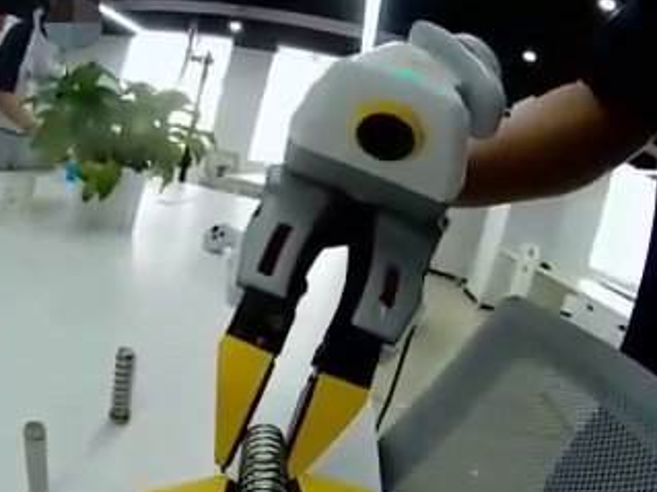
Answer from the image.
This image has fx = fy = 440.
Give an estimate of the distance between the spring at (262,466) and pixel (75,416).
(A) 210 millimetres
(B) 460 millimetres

A

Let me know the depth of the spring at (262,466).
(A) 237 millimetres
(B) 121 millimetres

B

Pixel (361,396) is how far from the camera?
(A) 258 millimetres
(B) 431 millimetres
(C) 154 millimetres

C

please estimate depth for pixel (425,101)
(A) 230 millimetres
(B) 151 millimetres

B

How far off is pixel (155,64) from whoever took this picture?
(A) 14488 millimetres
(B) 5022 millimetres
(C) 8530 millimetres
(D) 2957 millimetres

B

